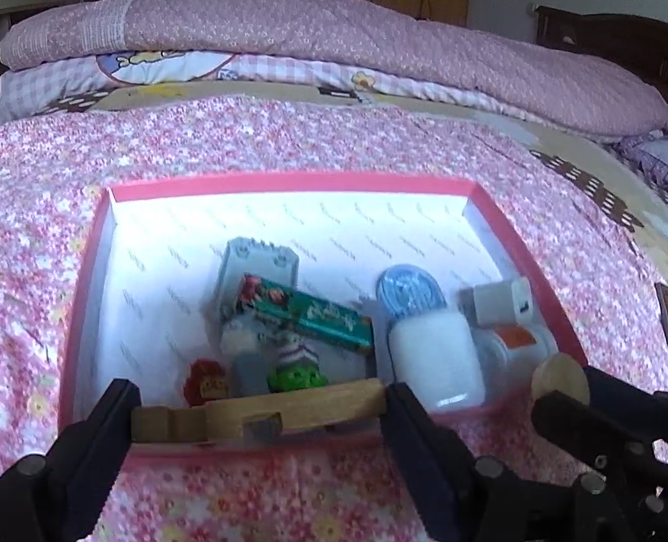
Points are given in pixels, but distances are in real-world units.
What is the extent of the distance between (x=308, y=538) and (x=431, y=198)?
25.3 centimetres

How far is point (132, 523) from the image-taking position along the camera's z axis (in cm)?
12.8

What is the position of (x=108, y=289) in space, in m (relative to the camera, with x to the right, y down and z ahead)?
(-0.131, 0.011, 0.203)

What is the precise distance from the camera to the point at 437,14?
8.193ft

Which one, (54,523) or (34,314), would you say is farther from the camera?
(34,314)

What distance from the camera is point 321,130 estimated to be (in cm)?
46.2

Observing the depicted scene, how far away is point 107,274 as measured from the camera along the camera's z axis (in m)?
0.209

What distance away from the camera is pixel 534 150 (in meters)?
0.670

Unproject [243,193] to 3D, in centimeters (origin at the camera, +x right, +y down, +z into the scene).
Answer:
(-6.1, -5.3, 25.8)

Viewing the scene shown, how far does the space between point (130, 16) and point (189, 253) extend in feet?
2.134

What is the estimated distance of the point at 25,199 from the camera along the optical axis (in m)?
0.246

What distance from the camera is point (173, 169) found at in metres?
0.298

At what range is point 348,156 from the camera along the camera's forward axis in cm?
41.5

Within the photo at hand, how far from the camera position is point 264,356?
17.9 cm

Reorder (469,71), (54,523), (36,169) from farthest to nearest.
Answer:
(469,71) → (36,169) → (54,523)

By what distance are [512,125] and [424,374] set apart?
2.675 ft

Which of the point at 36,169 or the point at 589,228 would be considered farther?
the point at 589,228

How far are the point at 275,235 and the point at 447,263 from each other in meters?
0.124

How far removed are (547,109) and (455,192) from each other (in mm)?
813

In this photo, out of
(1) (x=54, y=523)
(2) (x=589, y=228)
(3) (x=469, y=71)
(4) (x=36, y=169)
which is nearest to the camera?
(1) (x=54, y=523)

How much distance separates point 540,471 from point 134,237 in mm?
293

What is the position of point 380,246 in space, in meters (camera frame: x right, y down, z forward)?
(0.033, -0.017, 0.272)

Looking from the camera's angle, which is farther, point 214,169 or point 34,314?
point 214,169
